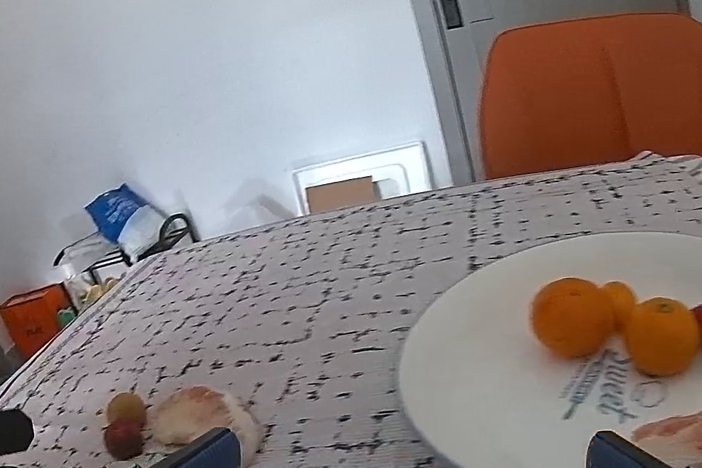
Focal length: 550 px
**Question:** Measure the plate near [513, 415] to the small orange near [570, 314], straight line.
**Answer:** Best guess: 5.7 centimeters.

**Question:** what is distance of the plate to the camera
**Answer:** 24.5 centimeters, roughly.

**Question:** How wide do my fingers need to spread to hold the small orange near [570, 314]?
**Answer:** Around 4.1 centimeters across.

